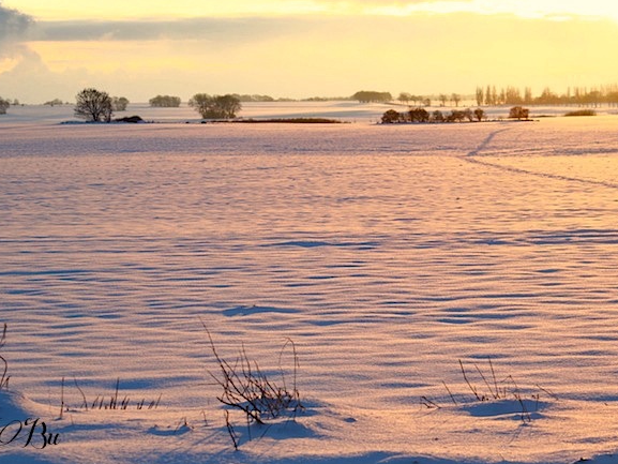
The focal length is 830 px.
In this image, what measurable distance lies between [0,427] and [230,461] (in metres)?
1.35

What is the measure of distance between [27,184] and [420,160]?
14.3 metres

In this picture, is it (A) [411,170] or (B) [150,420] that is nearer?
(B) [150,420]

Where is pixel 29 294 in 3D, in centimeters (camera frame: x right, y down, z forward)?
(-289, 64, 859)

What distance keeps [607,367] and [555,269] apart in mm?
3863

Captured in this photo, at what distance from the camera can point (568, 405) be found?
460 cm

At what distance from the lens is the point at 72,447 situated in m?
3.88

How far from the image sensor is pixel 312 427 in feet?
13.6

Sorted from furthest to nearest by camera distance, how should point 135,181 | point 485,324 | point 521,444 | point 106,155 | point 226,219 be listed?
point 106,155
point 135,181
point 226,219
point 485,324
point 521,444

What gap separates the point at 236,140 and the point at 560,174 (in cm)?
2532

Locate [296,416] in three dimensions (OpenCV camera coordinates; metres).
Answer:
(-0.07, 0.97, 4.34)

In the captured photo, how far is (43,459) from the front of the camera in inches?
146

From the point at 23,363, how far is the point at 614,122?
2470 inches

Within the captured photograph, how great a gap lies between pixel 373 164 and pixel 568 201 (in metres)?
12.5

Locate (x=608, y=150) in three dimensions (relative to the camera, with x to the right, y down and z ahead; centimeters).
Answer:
(1217, -330, 3323)

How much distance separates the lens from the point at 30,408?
454 centimetres

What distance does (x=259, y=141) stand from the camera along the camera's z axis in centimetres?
4461

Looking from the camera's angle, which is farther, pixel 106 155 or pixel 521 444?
pixel 106 155

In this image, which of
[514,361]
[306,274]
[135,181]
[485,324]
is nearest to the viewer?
[514,361]

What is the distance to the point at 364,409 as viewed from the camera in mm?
4677

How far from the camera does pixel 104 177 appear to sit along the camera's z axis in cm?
2364

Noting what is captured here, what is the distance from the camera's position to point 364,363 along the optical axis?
19.2ft

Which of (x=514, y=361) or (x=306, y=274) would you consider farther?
(x=306, y=274)
